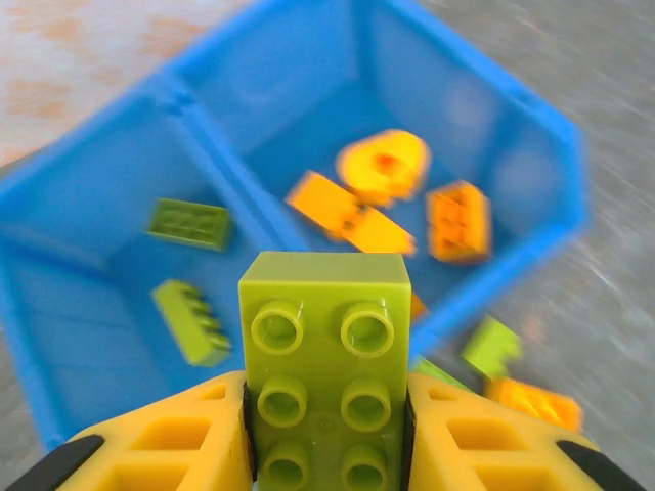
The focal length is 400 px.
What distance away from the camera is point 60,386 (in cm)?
21.6

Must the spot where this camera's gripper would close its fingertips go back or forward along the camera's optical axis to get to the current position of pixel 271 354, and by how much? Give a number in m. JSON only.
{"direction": "back", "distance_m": 0.017}

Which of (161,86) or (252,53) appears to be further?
(252,53)

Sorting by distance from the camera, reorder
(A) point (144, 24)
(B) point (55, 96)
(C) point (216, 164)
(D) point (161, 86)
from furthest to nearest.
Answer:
(B) point (55, 96) > (A) point (144, 24) > (D) point (161, 86) > (C) point (216, 164)

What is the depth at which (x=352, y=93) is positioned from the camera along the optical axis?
35.9 centimetres

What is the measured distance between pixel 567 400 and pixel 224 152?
0.249 metres

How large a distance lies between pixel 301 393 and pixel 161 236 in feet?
0.929

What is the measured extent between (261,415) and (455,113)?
9.52 inches

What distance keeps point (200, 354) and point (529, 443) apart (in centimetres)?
24.9

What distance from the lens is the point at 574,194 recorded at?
0.220 meters

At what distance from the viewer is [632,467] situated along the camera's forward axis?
0.789ft

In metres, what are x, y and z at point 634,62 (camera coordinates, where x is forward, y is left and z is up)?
(0.323, -0.252, 0.149)

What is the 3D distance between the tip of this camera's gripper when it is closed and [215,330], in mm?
225

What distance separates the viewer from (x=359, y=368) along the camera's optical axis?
0.076 metres

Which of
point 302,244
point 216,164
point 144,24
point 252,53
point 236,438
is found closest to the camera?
point 236,438

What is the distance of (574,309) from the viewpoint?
0.898 feet

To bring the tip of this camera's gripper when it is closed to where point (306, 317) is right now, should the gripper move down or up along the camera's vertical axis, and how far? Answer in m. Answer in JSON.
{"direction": "up", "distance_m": 0.022}

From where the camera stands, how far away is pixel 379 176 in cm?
29.3

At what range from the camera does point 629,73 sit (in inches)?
12.66

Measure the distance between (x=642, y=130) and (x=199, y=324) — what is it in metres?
0.362

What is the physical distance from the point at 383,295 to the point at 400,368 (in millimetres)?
15

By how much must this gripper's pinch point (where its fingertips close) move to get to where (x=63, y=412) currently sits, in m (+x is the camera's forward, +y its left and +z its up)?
(0.112, 0.135, -0.051)

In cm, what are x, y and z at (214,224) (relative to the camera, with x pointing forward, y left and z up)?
(32.0, 8.6, 1.7)

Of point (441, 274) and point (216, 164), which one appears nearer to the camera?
point (216, 164)

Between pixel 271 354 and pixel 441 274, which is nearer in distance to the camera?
pixel 271 354

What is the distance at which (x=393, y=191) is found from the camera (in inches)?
11.84

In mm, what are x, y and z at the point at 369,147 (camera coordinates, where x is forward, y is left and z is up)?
(301, -35, 74)
